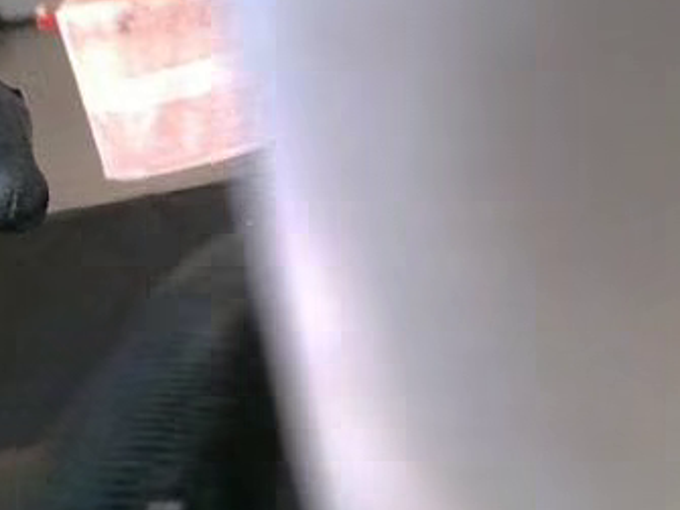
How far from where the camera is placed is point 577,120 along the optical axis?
0.05m

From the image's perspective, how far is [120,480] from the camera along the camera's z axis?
0.06 metres

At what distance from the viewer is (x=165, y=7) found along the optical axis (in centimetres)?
67.2

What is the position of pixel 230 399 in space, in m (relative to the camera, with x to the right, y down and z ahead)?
(-0.009, 0.012, 0.069)

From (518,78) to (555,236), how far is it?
0.01m

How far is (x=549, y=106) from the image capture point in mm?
49

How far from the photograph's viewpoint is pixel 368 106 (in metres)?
0.05

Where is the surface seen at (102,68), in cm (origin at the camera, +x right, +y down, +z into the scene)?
(-19.6, -15.6, 68.4)

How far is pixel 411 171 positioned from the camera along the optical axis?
54 millimetres

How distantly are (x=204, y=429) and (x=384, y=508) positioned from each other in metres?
0.01

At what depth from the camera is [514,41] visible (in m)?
0.05

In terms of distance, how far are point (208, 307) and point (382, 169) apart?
2.8cm

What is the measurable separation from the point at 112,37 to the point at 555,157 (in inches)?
26.70

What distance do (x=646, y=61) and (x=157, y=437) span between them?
0.149 ft

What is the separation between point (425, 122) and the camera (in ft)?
0.17

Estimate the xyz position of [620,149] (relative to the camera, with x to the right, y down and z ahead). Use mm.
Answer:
(17, -6, 49)

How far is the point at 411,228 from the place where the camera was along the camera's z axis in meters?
0.06
